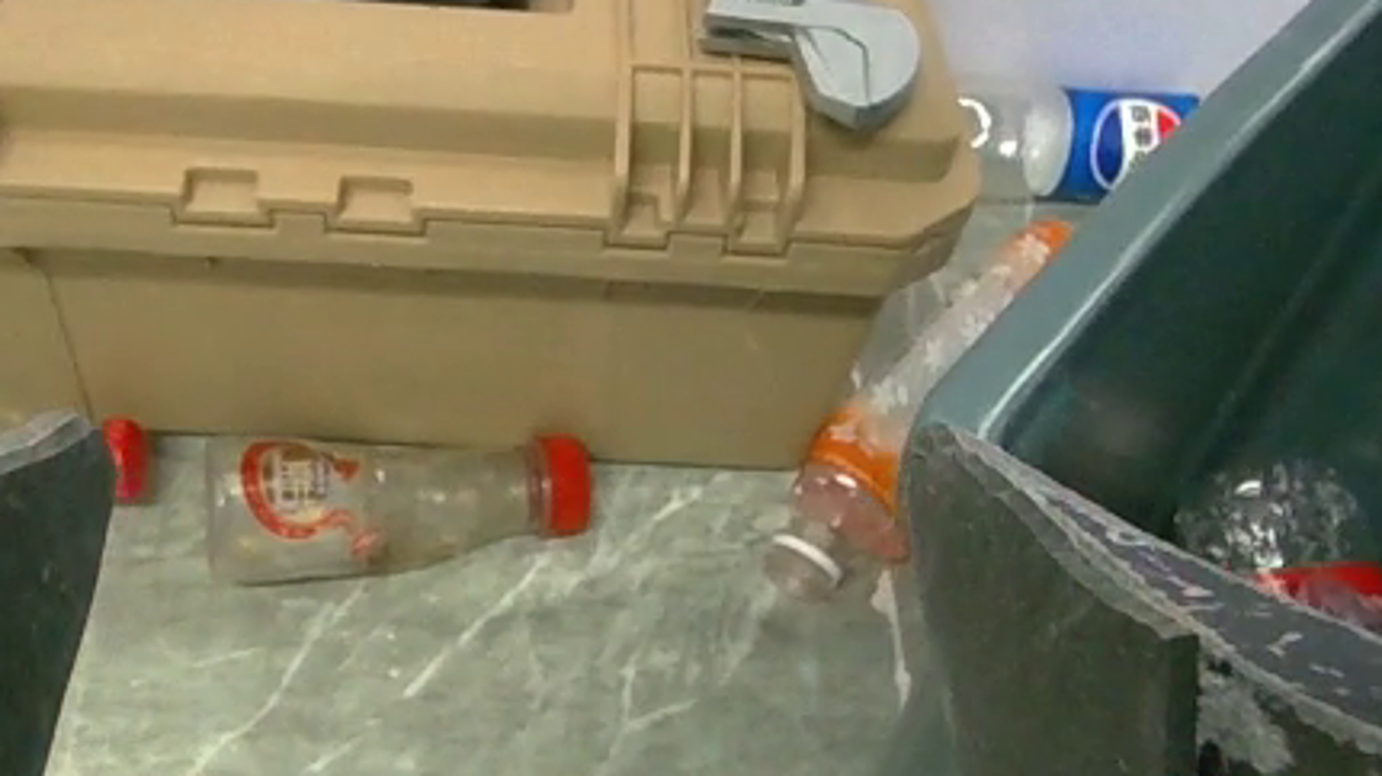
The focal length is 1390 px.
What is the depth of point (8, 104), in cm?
43.2
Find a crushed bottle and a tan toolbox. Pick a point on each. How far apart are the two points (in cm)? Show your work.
Crushed bottle: at (322, 511), depth ≈ 51.3 cm
Tan toolbox: at (190, 210), depth ≈ 44.0 cm
Gap in the image plane ≈ 11.2 cm
Depth gap = 51.3 - 44.0 = 7.3 cm
Straight-line distance = sqrt(gap in the image plane^2 + depth gap^2) = sqrt(11.2^2 + 7.3^2) = 13.4 cm
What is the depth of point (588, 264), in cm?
45.9
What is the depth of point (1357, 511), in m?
0.464
